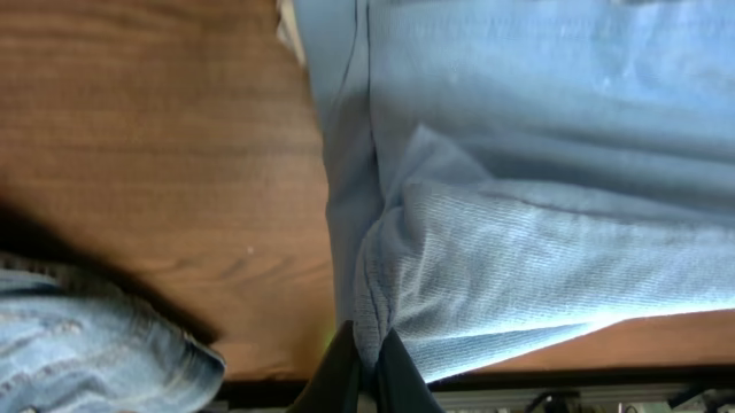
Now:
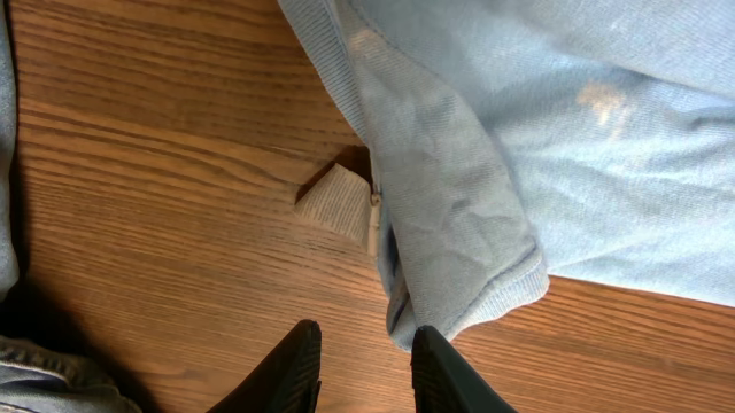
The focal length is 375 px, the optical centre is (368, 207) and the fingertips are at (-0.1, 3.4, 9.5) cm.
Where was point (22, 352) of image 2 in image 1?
[2, 260]
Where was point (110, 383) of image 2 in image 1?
[110, 284]
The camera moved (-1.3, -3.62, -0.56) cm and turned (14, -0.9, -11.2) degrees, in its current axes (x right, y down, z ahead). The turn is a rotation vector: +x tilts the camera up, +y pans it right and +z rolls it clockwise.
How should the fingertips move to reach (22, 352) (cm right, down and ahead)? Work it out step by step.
Same point in image 1: (2, 260)
Lens distortion: small
With the camera's turn undone = (2, 260) rotated by (-14, 0.9, 11.2) degrees = (-14, 280)
Parallax in y = 280 − 352 = -72 px
Pixels from centre = 280 − 207 = 73 px
Depth = (focal length × move down − pixels from centre × move ahead) ÷ parallax = (375 × (-3.62) − 73 × (-0.56)) ÷ (-72) = (-1357.5 − (-40.88)) ÷ (-72) = -1316.62 ÷ (-72) = 18.3 cm
Right of the camera ≈ -17.1 cm
Down from the camera ≈ 7.2 cm
From the fingertips = (right, down, depth) − fingertips = (-17.1, 7.2, 18.3) − (-0.1, 3.4, 9.5) = (-17.0, 3.8, 8.8) cm
Would closing now pinch that exact spot? no
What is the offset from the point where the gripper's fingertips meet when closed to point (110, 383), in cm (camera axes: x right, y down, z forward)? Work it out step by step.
Same point in image 1: (110, 284)
Lens distortion: small
With the camera's turn undone = (110, 284) rotated by (-14, 0.9, 11.2) degrees = (82, 328)
Parallax in y = 328 − 383 = -55 px
Pixels from centre = 328 − 207 = 121 px
Depth = (focal length × move down − pixels from centre × move ahead) ÷ parallax = (375 × (-3.62) − 121 × (-0.56)) ÷ (-55) = (-1357.5 − (-67.76)) ÷ (-55) = -1289.74 ÷ (-55) = 23.4 cm
Right of the camera ≈ -16.3 cm
Down from the camera ≈ 11.2 cm
From the fingertips = (right, down, depth) − fingertips = (-16.3, 11.2, 23.4) − (-0.1, 3.4, 9.5) = (-16.2, 7.8, 13.9) cm
Would closing now pinch that exact spot? no
